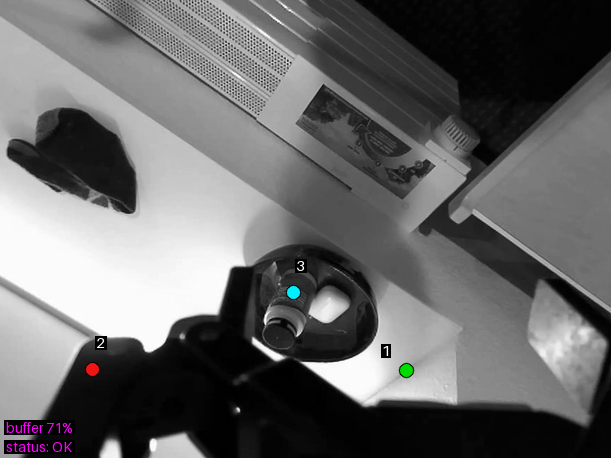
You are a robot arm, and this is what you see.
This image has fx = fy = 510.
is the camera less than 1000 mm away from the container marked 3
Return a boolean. True
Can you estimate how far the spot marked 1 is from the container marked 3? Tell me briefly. Around 222 mm.
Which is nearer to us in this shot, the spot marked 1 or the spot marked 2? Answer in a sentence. The spot marked 2 is nearer.
